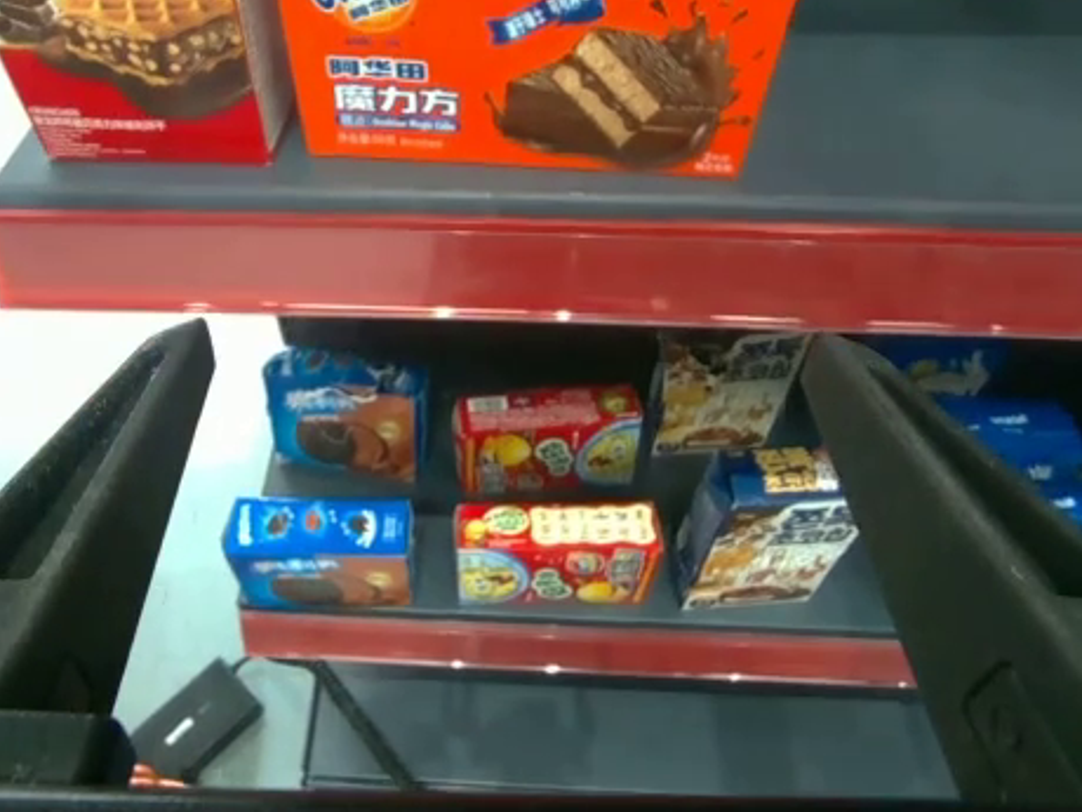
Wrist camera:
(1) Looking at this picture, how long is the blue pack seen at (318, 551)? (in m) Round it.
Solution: 0.12 metres
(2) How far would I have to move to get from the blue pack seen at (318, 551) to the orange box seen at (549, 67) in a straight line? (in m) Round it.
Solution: 0.34 metres
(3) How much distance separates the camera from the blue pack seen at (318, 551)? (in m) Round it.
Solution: 0.49 metres
